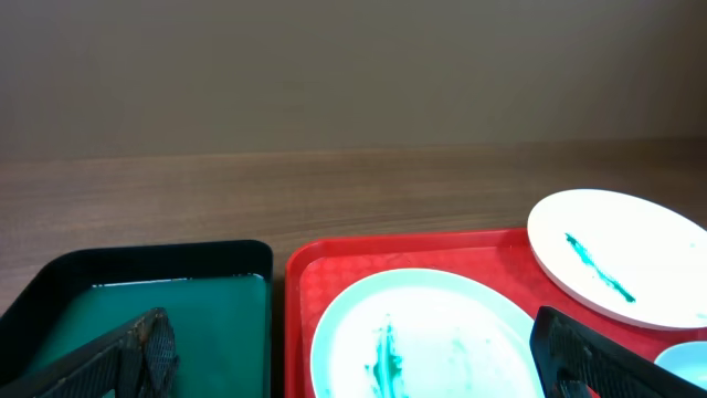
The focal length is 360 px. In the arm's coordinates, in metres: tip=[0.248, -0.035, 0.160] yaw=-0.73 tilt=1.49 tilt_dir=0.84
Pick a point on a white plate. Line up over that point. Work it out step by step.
White plate: pixel (620, 249)
Spot straight below the gripper: below the image
Error right in the image ≈ 0.305 m
Error up in the image ≈ 0.250 m
Image right, in the arm's axes = (cos(yaw), sin(yaw)) = (cos(-0.73), sin(-0.73)) = (0.745, -0.667)
Image up, in the arm's axes = (-sin(yaw), cos(yaw)) = (0.667, 0.745)
Move = error right * image right + error up * image up = 0.305 * (0.745, -0.667) + 0.250 * (0.667, 0.745) = (0.394, -0.017) m
Target = tip + move = (0.248, -0.035) + (0.394, -0.017) = (0.642, -0.052) m
Length of the move = sqrt(0.394^2 + (-0.017)^2) = 0.394 m
Already lined up (within 0.02 m)? 0.394 >= 0.02, so no
